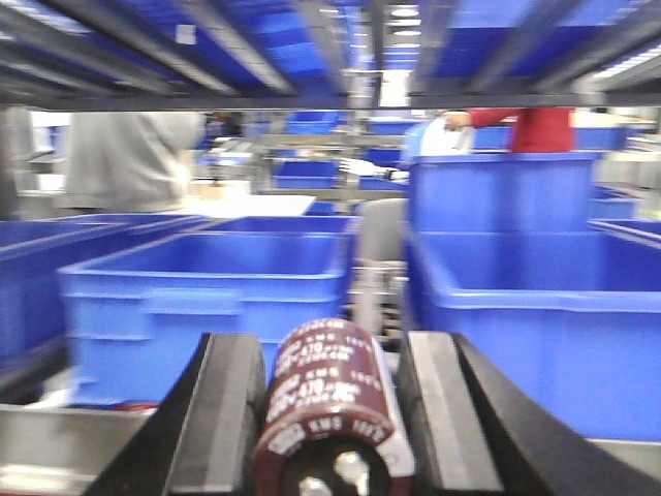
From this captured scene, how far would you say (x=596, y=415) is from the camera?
534 mm

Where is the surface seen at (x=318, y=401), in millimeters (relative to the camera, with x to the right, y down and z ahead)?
(-2, 31, 94)

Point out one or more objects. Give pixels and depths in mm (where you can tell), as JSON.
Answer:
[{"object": "blue bin", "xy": [206, 278]}, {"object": "cylindrical capacitor", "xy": [329, 398], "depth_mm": 95}]

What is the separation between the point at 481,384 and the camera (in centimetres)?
9.6

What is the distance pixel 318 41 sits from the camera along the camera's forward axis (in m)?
0.804

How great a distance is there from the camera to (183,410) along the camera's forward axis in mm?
91

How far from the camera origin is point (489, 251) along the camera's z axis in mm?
896

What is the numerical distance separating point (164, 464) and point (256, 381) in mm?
30

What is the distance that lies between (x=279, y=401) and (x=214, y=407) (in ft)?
0.045

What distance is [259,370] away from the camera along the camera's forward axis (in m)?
0.110

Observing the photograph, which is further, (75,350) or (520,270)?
(520,270)

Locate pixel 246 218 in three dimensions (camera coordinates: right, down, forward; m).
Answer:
(-0.186, -0.030, 1.146)

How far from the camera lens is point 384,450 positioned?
3.55 inches

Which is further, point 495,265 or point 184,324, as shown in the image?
point 495,265

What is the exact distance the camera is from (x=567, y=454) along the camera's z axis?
0.247 feet

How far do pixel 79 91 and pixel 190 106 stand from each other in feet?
0.789

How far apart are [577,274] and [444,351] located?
2.888ft
